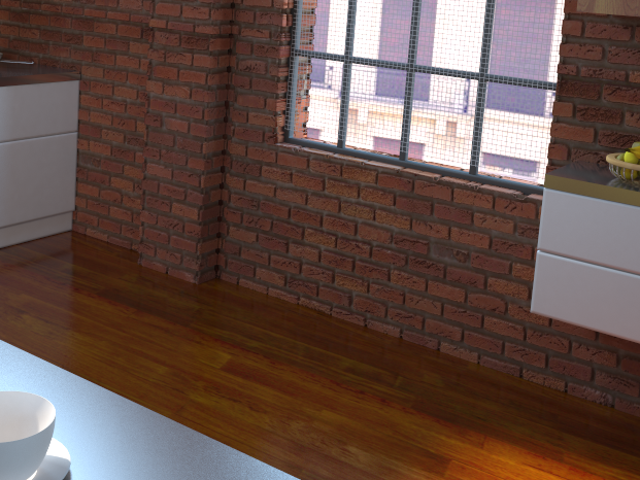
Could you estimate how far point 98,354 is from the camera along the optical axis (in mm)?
3469

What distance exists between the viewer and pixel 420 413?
327 centimetres

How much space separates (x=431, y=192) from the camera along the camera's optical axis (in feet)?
12.0

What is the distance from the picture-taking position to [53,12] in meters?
4.66

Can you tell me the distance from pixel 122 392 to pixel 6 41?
8.44ft

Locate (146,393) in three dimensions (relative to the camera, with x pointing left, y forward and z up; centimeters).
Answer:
(60, 321, -52)

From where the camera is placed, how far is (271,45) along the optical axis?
393 centimetres

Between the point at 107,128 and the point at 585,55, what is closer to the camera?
the point at 585,55

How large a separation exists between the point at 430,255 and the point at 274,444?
43.5 inches

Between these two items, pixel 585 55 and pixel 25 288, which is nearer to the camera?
pixel 585 55

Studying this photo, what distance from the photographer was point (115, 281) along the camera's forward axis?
4.20 m

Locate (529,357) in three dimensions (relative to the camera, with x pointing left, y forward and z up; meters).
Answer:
(-0.78, 3.57, -0.43)

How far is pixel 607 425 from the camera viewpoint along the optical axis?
331 centimetres

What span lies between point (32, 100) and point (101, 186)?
59 centimetres

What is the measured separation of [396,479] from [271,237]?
1.53m

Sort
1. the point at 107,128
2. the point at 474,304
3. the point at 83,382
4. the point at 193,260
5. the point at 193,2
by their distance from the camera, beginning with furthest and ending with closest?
the point at 107,128
the point at 193,260
the point at 193,2
the point at 474,304
the point at 83,382

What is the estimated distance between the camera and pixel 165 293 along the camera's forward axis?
4123 mm

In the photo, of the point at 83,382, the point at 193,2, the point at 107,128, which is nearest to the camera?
the point at 83,382

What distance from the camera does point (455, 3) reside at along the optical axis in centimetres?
697

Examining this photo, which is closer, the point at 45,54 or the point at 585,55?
the point at 585,55

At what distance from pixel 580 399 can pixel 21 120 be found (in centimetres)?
282

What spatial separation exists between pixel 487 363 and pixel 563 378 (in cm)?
29

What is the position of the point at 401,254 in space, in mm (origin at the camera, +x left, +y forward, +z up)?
(-330, 3786, -56)
